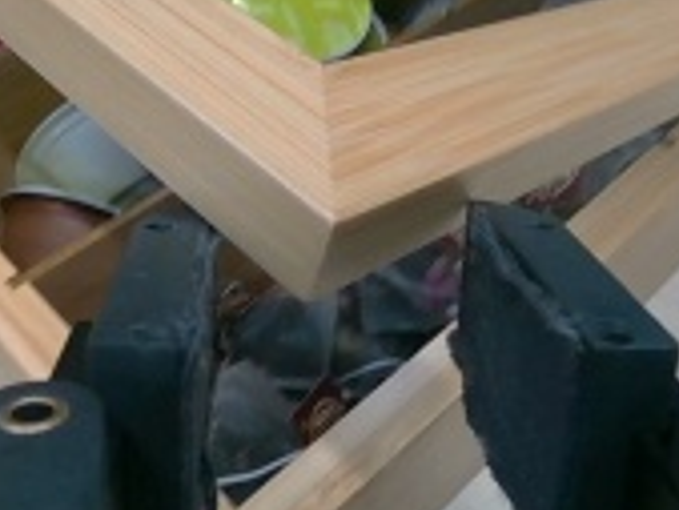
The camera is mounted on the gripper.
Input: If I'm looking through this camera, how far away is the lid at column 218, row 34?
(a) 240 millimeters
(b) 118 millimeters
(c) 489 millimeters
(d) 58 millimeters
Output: (b) 118 millimeters
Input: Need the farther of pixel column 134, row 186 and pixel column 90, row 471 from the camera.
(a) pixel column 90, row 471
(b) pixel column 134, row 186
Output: (b) pixel column 134, row 186
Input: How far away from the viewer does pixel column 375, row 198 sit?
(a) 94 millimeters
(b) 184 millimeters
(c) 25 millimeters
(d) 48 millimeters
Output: (a) 94 millimeters
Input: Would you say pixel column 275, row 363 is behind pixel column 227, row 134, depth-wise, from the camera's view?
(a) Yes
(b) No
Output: (a) Yes
